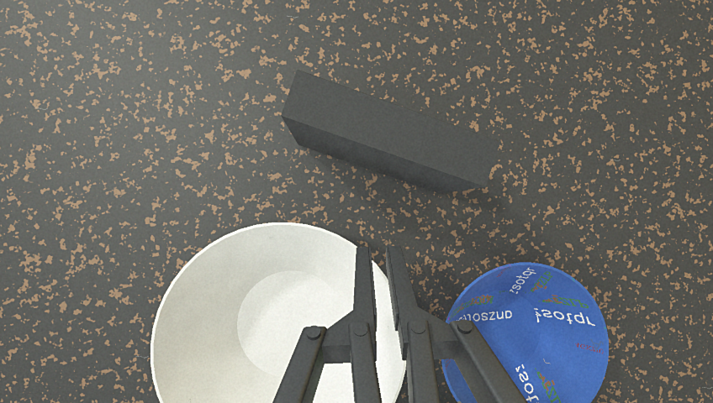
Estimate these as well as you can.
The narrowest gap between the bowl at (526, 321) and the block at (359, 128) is 2 inches.
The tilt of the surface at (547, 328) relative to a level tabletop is 50 deg.
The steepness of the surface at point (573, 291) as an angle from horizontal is 61 deg.
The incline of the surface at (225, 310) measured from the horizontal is 52 deg.
